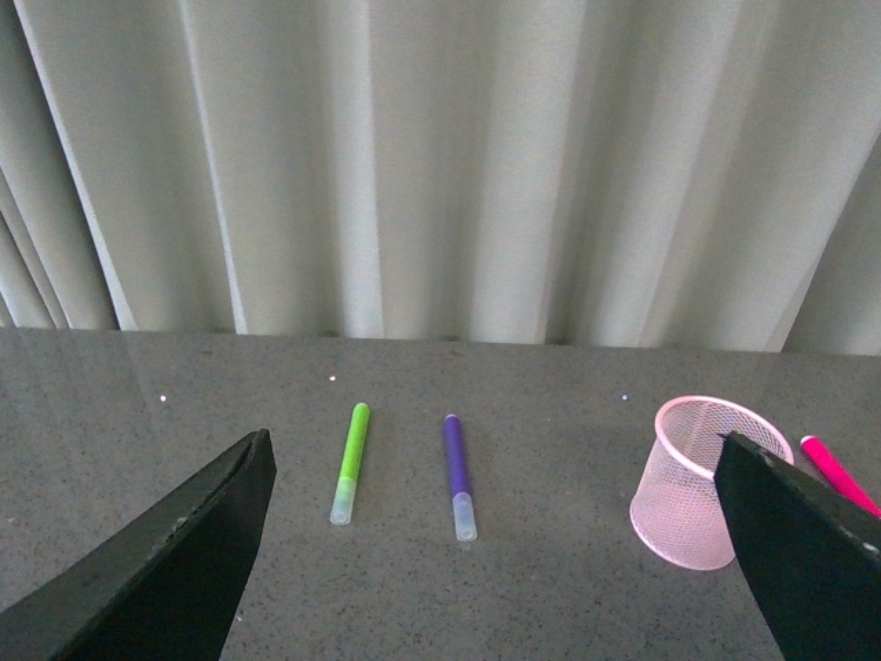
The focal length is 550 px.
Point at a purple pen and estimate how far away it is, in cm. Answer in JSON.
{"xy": [459, 473], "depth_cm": 46.3}
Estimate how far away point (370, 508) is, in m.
0.435
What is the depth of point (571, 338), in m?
0.696
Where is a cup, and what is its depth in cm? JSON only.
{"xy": [698, 481], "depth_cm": 35.7}
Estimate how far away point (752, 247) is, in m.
0.612
